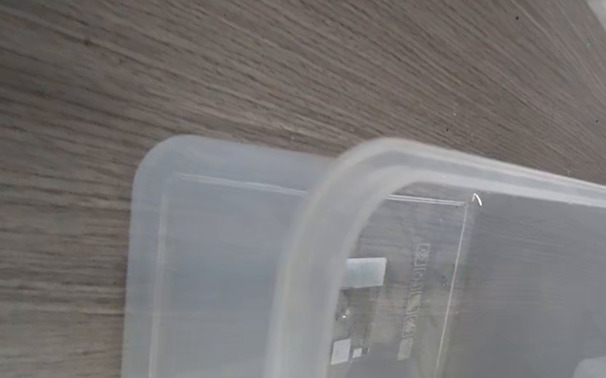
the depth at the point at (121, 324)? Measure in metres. The point at (121, 324) sits about 0.161 metres away.
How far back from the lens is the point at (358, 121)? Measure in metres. Approximately 0.215 metres.
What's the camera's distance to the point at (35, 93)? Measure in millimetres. Around 142 millimetres.
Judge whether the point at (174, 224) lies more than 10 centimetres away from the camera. yes
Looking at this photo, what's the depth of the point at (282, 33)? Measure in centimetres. It's roughly 18.6 centimetres from the lens.
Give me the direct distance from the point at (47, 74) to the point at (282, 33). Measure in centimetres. My estimate is 7.8 centimetres.
